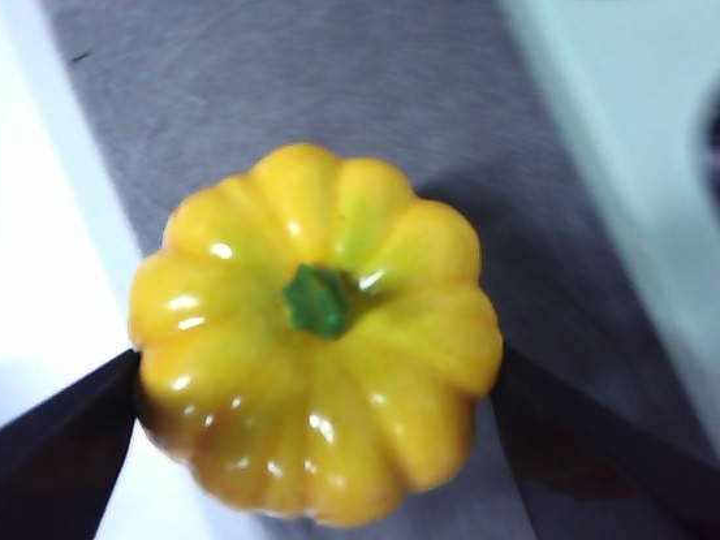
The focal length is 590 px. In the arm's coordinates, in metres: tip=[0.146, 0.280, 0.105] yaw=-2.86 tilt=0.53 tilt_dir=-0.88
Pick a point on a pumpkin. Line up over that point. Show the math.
Pumpkin: pixel (317, 329)
Spot straight below the gripper: (318, 366)
Gap right in the picture ≈ 0.005 m
Gap up in the picture ≈ 0.009 m
Picture right, in the arm's axes = (cos(yaw), sin(yaw)) = (cos(-2.86), sin(-2.86)) = (-0.961, -0.278)
Picture up, in the arm's axes = (-sin(yaw), cos(yaw)) = (0.278, -0.961)
Move = gap right * picture right + gap up * picture up = 0.005 * (-0.961, -0.278) + 0.009 * (0.278, -0.961) = (-0.002, -0.010) m
Target = tip + move = (0.146, 0.280) + (-0.002, -0.010) = (0.144, 0.270) m
Length of the move = sqrt((-0.002)^2 + (-0.010)^2) = 0.010 m
Lined up to begin with (within 0.02 m)? 0.010 < 0.02, so yes
